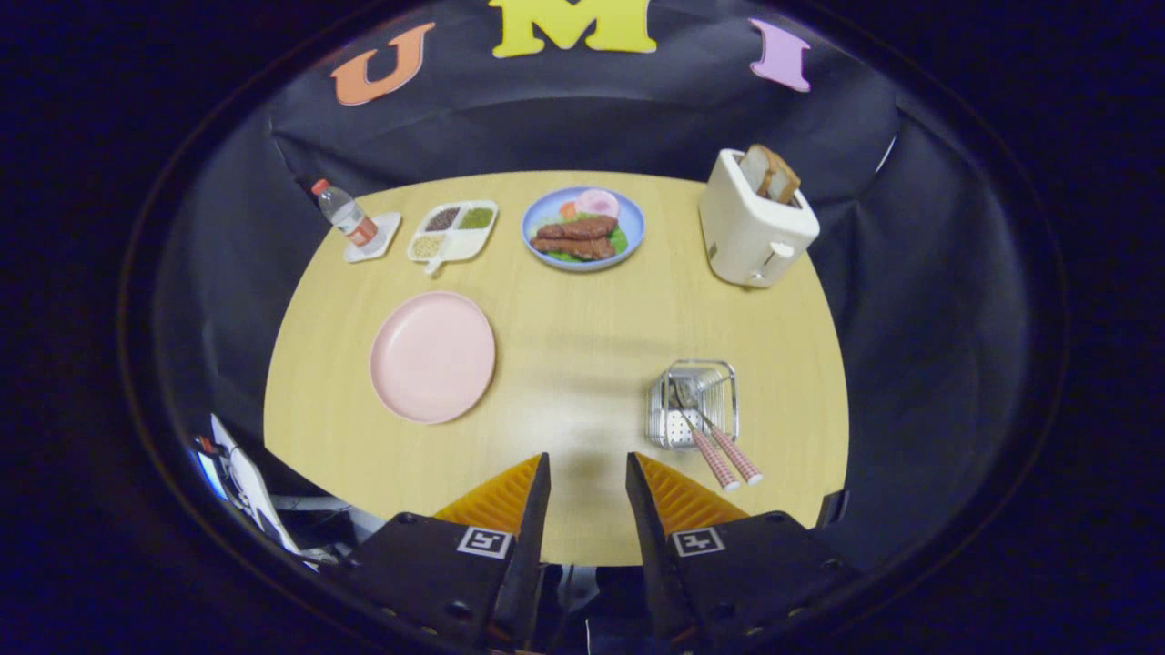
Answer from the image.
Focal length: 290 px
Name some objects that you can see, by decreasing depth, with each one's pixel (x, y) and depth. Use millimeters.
1. blue plate: [543, 211], 479 mm
2. white coaster: [387, 225], 478 mm
3. white divided sauce dish: [453, 243], 450 mm
4. grilled meat: [599, 226], 431 mm
5. grilled meat: [602, 247], 417 mm
6. pink plate: [432, 359], 374 mm
7. wire metal basket: [731, 413], 350 mm
8. white toaster: [751, 239], 329 mm
9. bread slice: [765, 173], 302 mm
10. fork with checkered handle: [724, 476], 190 mm

